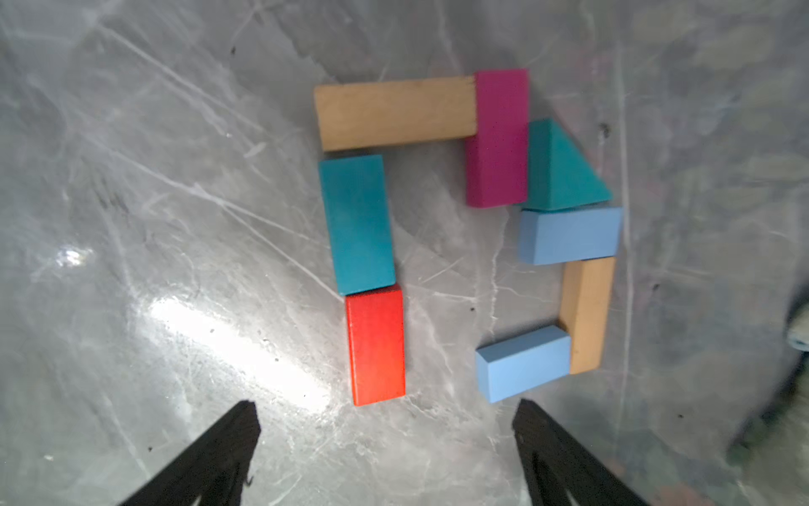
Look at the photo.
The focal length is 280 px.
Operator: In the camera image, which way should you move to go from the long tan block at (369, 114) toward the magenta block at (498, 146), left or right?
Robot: right
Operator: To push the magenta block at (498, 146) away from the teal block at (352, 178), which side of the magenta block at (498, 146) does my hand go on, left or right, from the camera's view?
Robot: left
